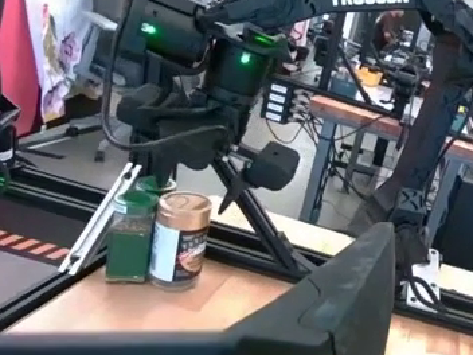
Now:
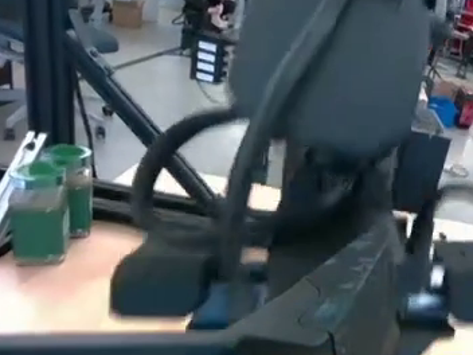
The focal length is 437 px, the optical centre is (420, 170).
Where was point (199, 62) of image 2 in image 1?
[270, 103]
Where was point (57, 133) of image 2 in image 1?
[150, 166]
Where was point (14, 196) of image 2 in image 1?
[113, 219]
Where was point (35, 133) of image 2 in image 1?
[133, 164]
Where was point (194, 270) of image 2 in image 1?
moved
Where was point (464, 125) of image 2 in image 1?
out of view
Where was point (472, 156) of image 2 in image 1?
out of view
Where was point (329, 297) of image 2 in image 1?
on the gripper
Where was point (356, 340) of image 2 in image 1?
on the gripper
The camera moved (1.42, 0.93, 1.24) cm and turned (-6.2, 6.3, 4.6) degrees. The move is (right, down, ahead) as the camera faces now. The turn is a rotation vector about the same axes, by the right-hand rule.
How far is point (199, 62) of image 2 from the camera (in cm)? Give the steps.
Same point in image 1: (270, 103)
Lens distortion: small
Corrected for the turn = (270, 103) rotated by (6.2, -6.3, -4.6) degrees = (203, 64)
Disparity in x = 203 - 199 = 4 px, too small to triangulate
Depth ≈ 193.2 cm
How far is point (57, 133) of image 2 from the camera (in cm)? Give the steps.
Same point in image 1: (150, 166)
Lens distortion: too large to triangulate
Depth ≈ 53.2 cm
